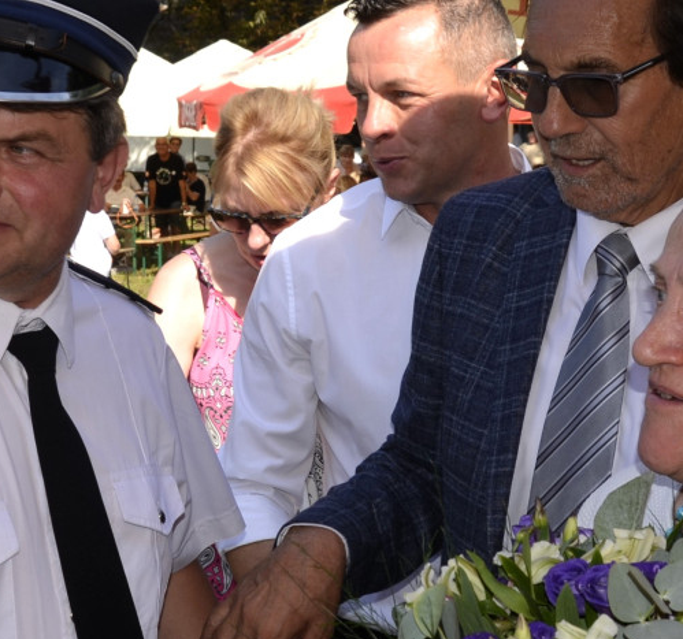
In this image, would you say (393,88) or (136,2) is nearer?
(136,2)

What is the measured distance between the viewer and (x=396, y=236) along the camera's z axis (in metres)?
3.39

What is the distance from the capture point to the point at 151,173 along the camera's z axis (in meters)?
26.8

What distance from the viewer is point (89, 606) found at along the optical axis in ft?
6.83

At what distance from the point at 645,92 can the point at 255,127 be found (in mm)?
2043

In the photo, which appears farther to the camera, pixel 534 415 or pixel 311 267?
pixel 311 267

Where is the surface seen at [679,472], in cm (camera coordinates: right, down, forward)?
(50, 23, 197)

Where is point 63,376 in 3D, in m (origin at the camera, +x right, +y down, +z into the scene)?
(-0.47, 0.10, 2.28)

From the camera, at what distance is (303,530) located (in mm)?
2473

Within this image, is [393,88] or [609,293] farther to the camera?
[393,88]

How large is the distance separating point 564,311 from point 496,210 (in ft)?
0.92

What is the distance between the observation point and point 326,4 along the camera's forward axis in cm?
2924

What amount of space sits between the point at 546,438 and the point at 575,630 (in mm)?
915

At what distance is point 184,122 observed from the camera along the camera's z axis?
15.7 metres

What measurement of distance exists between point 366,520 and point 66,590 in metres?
0.65

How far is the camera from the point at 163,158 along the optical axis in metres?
27.0

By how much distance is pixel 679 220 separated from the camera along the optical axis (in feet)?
6.75

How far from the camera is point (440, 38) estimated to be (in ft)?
11.1

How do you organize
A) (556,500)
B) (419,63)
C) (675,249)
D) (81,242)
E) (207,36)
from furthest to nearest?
(207,36)
(81,242)
(419,63)
(556,500)
(675,249)

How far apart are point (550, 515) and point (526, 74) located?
0.86m

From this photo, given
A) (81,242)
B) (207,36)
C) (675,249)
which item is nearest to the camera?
(675,249)

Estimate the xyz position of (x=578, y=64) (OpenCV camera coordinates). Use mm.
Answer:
(451, -484, 2570)

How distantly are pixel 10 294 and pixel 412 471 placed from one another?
943 mm
